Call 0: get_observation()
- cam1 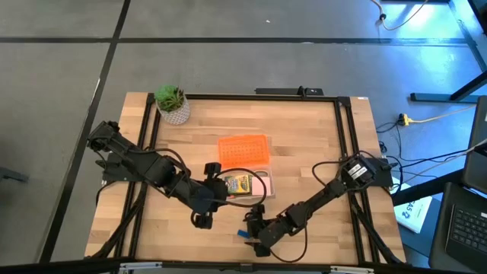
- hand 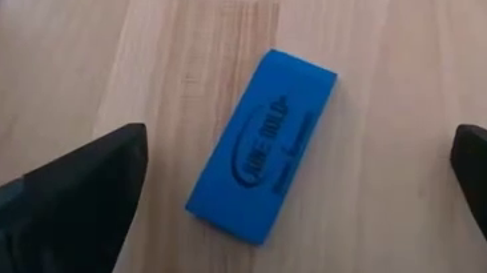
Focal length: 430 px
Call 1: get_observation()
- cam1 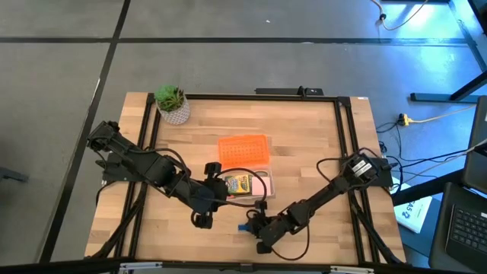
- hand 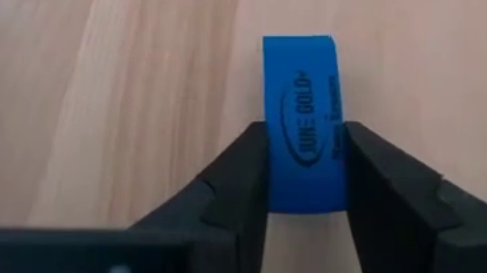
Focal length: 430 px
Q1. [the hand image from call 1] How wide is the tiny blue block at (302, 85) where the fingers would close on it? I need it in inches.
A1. 0.7 inches

